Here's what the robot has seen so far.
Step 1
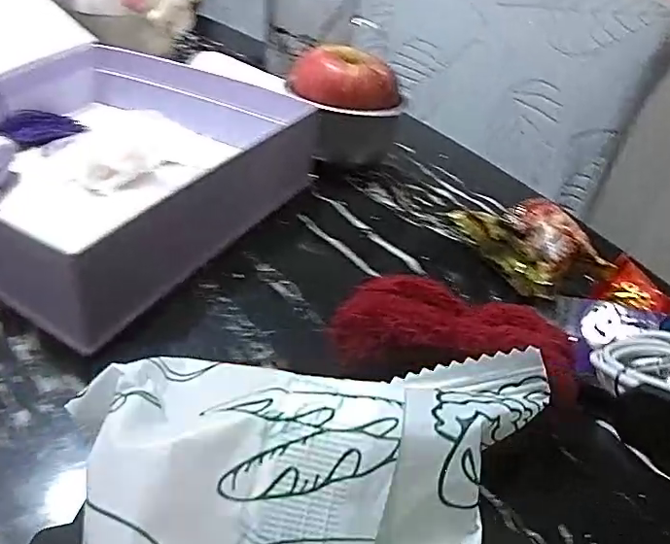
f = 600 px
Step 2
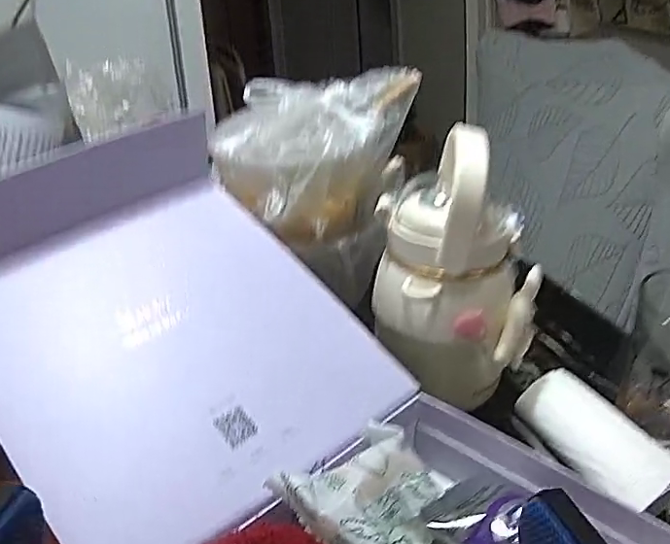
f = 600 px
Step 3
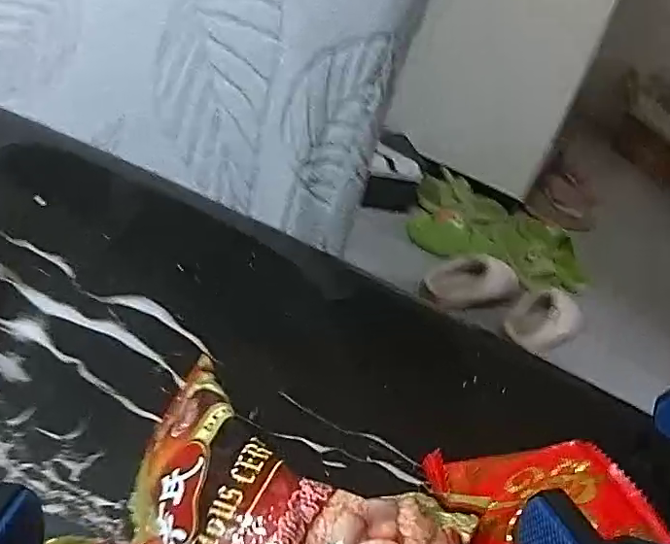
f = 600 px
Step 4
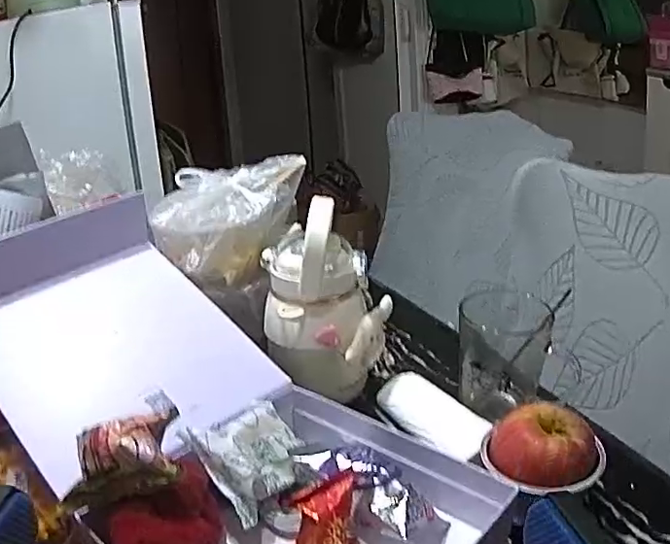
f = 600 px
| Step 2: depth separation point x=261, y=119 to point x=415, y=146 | 1.926 m |
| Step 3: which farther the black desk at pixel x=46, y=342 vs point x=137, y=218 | point x=137, y=218 |
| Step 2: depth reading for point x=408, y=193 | 0.382 m |
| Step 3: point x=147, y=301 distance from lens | 0.189 m |
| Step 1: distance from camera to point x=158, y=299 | 0.302 m |
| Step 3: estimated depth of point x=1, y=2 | 0.330 m |
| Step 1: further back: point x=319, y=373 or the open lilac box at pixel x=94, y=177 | the open lilac box at pixel x=94, y=177 |
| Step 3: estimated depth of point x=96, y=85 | 0.338 m |
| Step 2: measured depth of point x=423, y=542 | 0.288 m |
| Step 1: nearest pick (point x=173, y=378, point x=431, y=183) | point x=173, y=378 |
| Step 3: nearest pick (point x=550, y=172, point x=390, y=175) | point x=390, y=175 |
